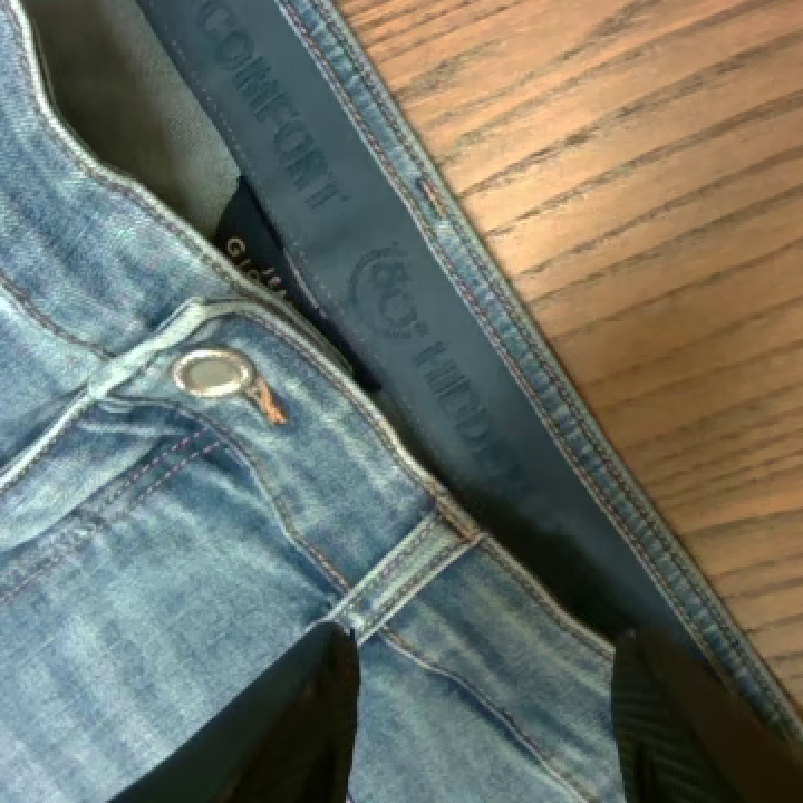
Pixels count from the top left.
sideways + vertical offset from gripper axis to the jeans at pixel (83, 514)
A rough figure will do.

Move the gripper 10 cm to the left and 3 cm down.

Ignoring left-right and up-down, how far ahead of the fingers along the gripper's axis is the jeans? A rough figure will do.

8 cm from the fingertips.

